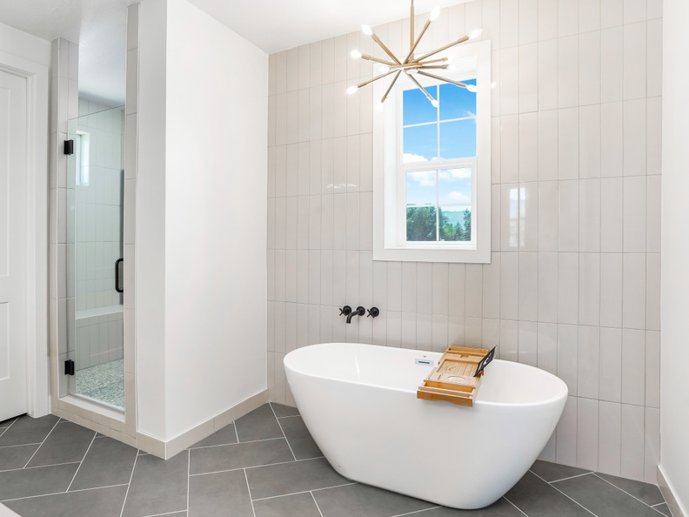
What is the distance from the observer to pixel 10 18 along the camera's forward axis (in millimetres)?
2478

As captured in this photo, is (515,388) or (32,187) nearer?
(515,388)

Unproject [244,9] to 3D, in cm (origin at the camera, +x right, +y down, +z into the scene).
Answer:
(-60, -147, 250)

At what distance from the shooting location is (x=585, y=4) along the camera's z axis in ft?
7.44

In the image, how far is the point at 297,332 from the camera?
308 cm

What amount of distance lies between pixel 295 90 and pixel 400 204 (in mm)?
1105

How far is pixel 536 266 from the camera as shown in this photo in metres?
2.42

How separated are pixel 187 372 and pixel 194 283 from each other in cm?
51

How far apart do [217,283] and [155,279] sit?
1.45ft

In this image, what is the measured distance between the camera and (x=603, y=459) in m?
2.34

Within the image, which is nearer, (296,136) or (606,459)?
(606,459)

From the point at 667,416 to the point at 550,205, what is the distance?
1.09 meters

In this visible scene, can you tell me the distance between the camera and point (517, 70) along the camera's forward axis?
242cm

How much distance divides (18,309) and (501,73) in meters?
3.30

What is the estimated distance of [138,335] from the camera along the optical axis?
7.96 ft

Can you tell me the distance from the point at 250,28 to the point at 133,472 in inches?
105

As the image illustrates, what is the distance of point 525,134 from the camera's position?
7.93 feet

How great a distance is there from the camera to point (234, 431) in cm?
269

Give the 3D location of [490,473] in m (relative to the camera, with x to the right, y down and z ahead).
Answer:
(0.59, 0.88, 1.87)

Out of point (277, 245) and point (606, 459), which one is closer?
point (606, 459)

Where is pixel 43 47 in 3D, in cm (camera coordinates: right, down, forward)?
(-202, -142, 276)
